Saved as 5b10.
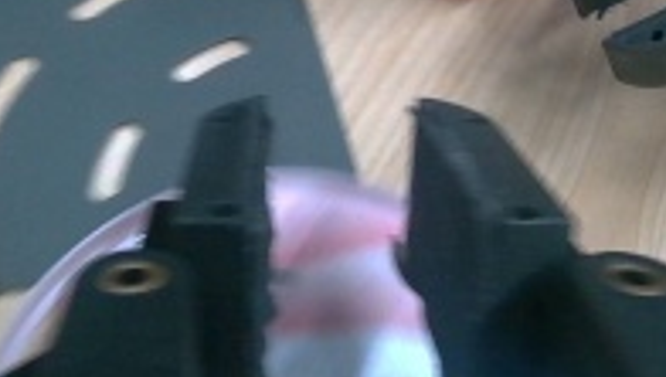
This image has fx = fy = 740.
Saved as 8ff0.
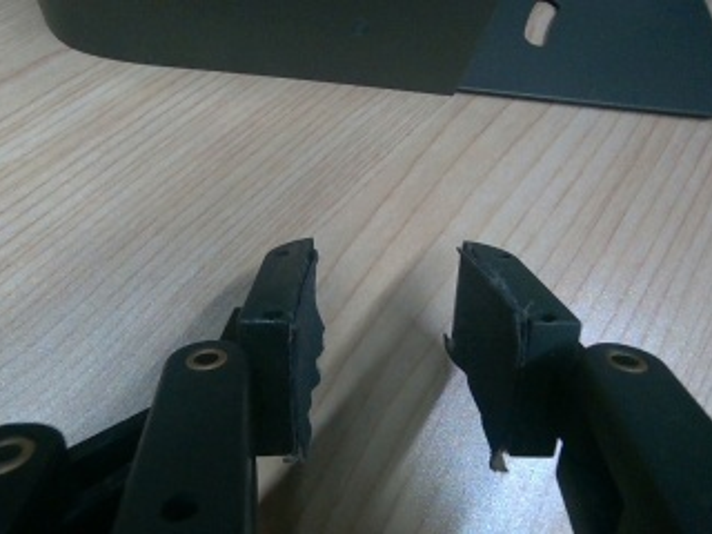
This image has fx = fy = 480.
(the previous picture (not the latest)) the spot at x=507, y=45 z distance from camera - 25 cm.
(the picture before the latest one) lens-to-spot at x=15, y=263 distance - 19 cm.
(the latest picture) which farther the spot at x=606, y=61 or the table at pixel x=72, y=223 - The spot at x=606, y=61.
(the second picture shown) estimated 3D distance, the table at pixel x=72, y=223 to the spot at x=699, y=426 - 12 cm.
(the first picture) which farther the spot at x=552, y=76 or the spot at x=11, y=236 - The spot at x=552, y=76.
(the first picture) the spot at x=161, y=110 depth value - 21 cm.
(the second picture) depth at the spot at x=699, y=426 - 6 cm.
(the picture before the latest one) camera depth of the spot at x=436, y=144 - 9 cm.
